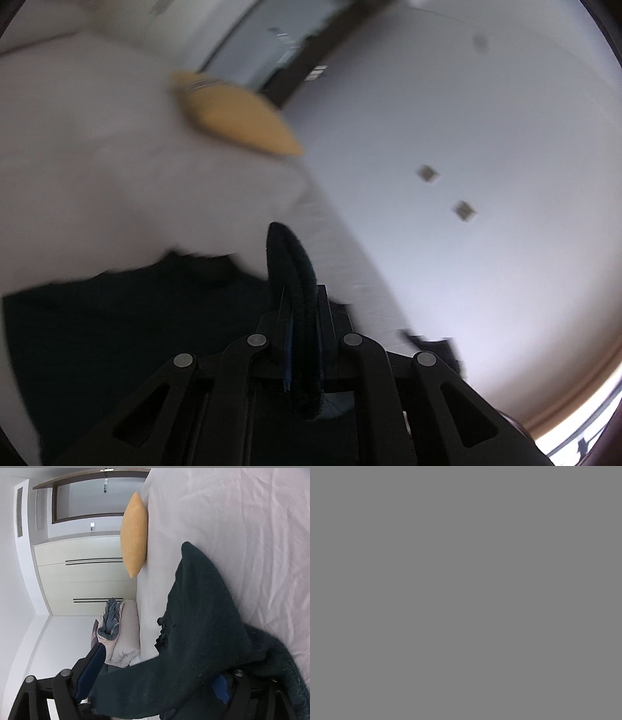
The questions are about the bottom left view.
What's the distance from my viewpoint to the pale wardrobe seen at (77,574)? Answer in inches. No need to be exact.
84 inches.
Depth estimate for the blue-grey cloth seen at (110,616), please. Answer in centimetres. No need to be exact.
137 centimetres.
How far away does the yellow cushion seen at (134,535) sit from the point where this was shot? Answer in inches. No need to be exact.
23 inches.
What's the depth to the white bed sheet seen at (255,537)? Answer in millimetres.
79 millimetres.
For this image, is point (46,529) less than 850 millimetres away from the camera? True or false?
False.
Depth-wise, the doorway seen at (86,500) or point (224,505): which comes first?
Point (224,505).
